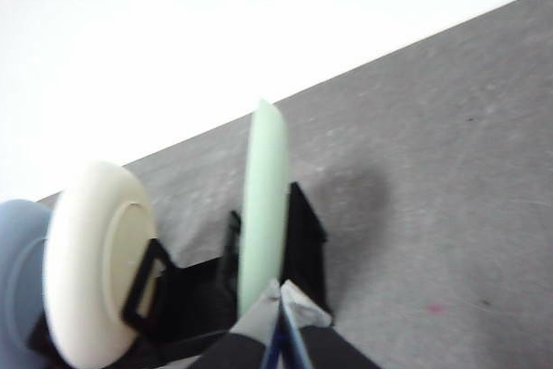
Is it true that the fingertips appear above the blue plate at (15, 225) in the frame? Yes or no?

no

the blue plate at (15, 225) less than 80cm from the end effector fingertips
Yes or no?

yes

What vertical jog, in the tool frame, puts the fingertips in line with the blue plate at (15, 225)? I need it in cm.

7.8cm down

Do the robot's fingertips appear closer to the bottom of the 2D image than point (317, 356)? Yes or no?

no

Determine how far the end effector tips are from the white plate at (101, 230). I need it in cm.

25.2cm

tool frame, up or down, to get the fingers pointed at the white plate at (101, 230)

down

